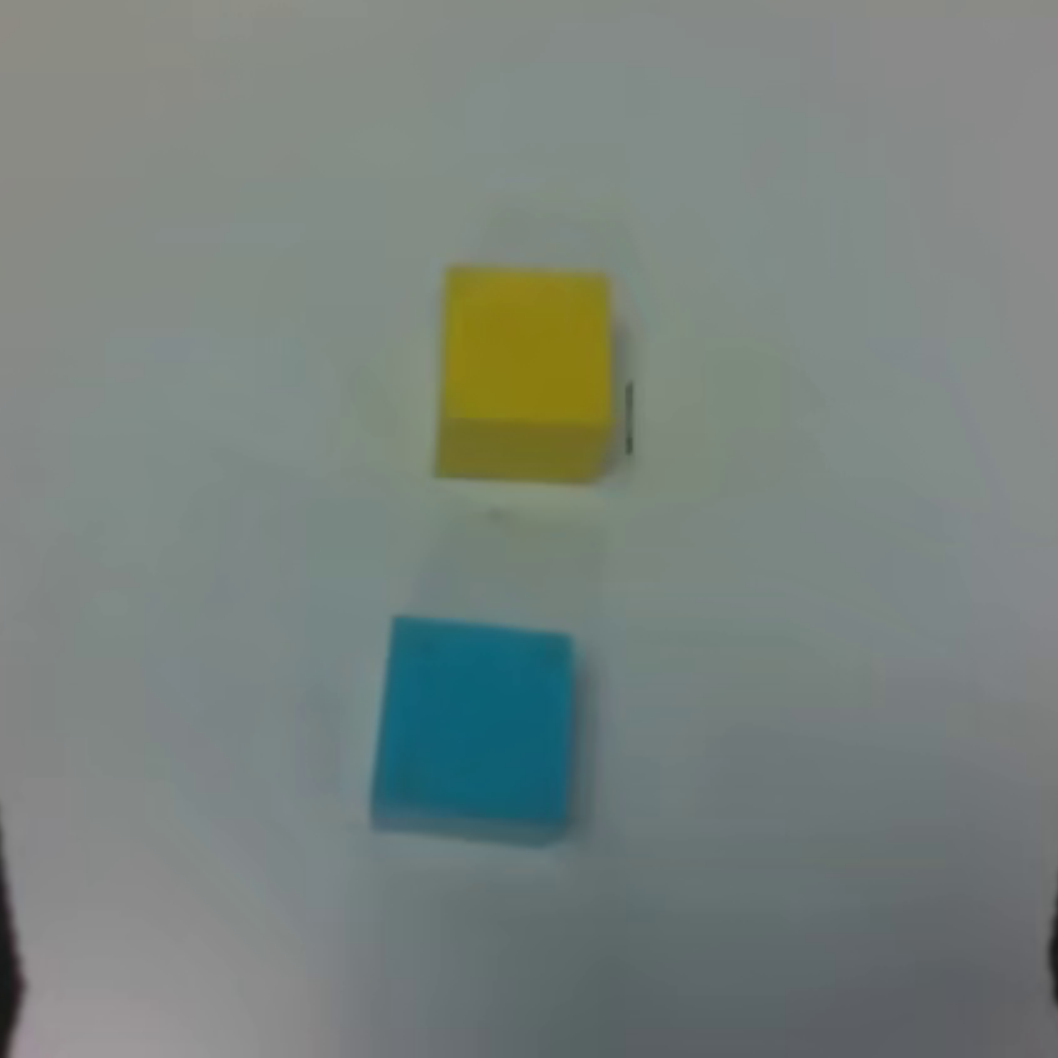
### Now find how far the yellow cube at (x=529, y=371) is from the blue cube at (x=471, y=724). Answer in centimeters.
8.0 centimetres.

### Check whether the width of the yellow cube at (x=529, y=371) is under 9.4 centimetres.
Yes.

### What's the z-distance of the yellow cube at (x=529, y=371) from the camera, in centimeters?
33.5 centimetres.

